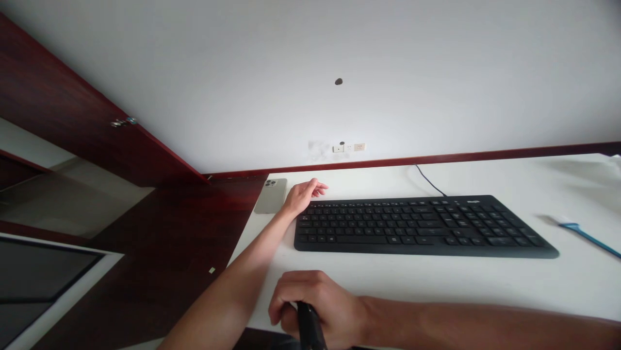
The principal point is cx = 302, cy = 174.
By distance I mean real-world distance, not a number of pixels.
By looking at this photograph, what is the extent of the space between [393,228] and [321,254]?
160mm

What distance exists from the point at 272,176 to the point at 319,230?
297 millimetres

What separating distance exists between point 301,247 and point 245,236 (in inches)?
5.80

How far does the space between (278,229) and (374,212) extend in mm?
216

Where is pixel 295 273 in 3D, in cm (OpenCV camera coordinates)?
(-1.1, 19.4, 22.2)

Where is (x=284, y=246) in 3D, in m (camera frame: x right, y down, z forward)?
(-0.039, 0.206, 0.323)

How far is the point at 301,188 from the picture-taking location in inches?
14.44

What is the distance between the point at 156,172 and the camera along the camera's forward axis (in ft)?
5.37

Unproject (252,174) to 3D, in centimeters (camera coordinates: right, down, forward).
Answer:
(-56.9, -0.1, 171.3)

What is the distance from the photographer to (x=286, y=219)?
0.33 metres

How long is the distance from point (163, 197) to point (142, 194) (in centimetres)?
73.9

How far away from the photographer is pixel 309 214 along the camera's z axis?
1.192 ft

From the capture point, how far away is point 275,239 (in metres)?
0.31

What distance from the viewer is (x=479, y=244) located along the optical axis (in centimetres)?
25.5

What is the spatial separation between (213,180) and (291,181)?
5.715 ft

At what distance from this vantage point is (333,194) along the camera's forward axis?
0.40 m

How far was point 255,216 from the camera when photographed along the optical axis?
16.32 inches

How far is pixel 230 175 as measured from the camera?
183.6 centimetres
